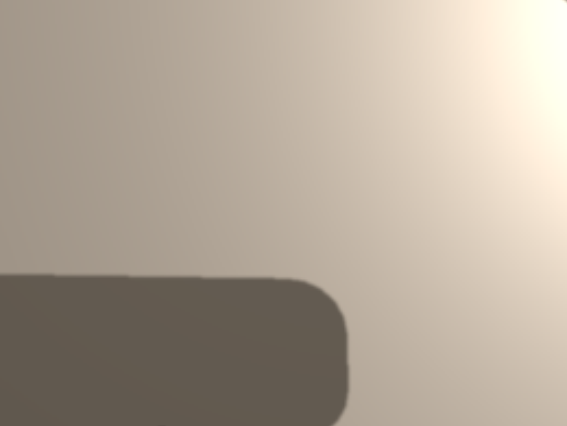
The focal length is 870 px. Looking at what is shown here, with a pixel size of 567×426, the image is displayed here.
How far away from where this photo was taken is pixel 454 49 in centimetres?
19.4

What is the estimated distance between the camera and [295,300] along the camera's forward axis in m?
0.213

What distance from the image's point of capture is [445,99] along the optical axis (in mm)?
197

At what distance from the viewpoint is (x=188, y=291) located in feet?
0.705

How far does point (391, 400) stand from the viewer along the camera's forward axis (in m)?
0.217
